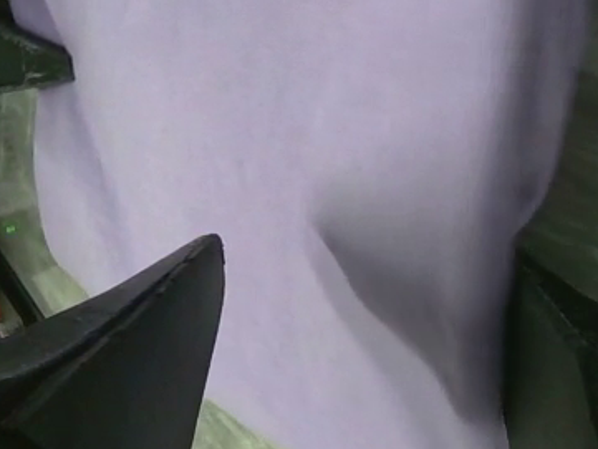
<question>Compared with the surface at x=284, y=131, is the surface at x=130, y=411 farther from the camera?
(A) Yes (B) No</question>
<answer>(B)</answer>
<question>depth of the surface at x=317, y=149
(A) 36.8cm (B) 24.3cm (C) 16.1cm (D) 55.7cm</question>
<answer>(C)</answer>
<question>Which object has the greater depth, the surface at x=241, y=376 or the surface at x=592, y=55?
(A) the surface at x=592, y=55 (B) the surface at x=241, y=376</question>
<answer>(B)</answer>
<question>What distance separates the surface at x=496, y=375 from the camera?
(A) 13.7cm (B) 8.1cm (C) 4.8cm (D) 23.2cm</question>
<answer>(A)</answer>
<question>Work out how far the surface at x=366, y=231 is from the camera's viewpoint.
(A) 62.4cm (B) 15.6cm (C) 7.8cm (D) 31.2cm</question>
<answer>(B)</answer>
<question>How far is it from the surface at x=317, y=149 over to the surface at x=592, y=55?
(A) 4.6cm (B) 16.9cm (C) 7.1cm (D) 11.0cm</question>
<answer>(C)</answer>
<question>What distance separates the surface at x=130, y=411 from the surface at x=241, y=376?
(A) 75.6cm (B) 24.9cm (C) 43.3cm (D) 14.3cm</question>
<answer>(D)</answer>
<question>Let me check the distance from the surface at x=366, y=231 to the surface at x=284, y=131.
(A) 6.2cm (B) 10.5cm (C) 3.6cm</question>
<answer>(C)</answer>
